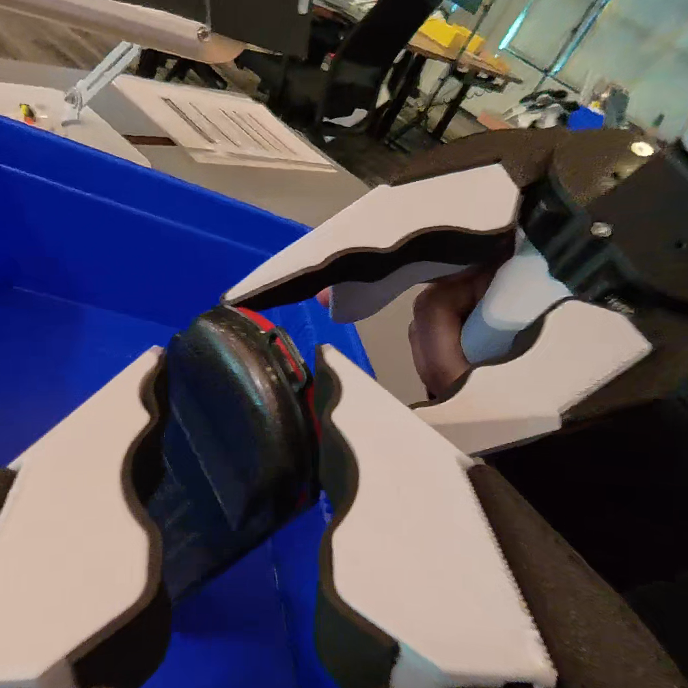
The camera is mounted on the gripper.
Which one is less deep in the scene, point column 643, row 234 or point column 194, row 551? point column 194, row 551
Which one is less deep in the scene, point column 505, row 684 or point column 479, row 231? point column 505, row 684
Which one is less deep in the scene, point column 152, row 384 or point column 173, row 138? point column 152, row 384
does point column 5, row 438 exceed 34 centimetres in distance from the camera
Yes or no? no
